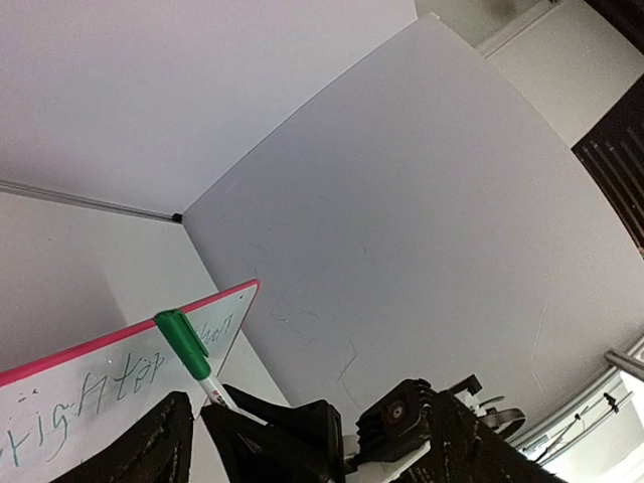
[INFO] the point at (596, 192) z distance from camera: 65 cm
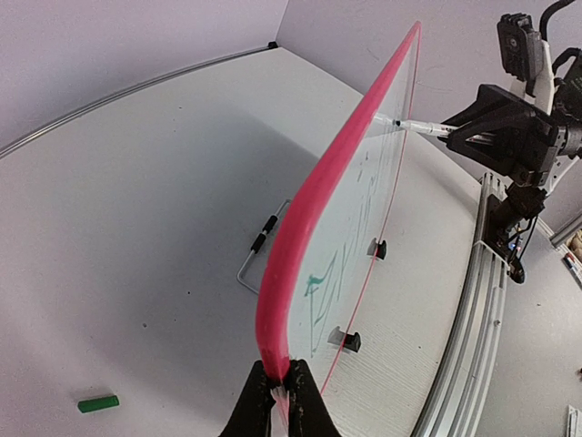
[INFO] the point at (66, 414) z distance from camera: 21 cm
